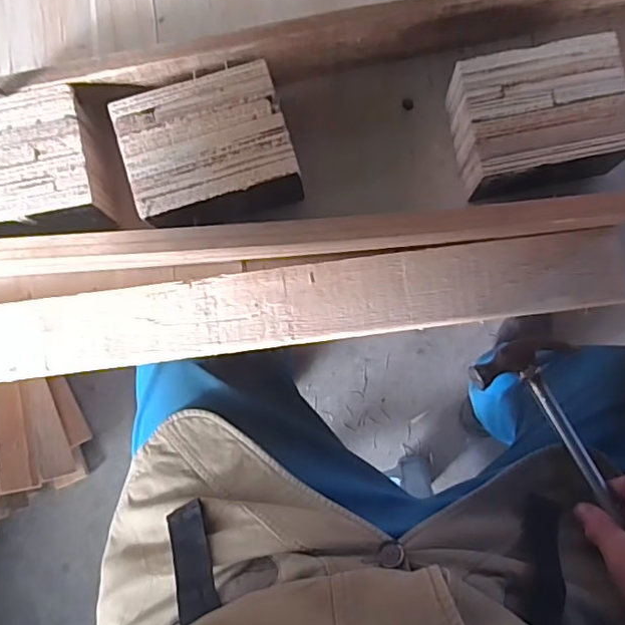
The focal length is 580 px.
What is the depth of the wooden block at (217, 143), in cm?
44.7
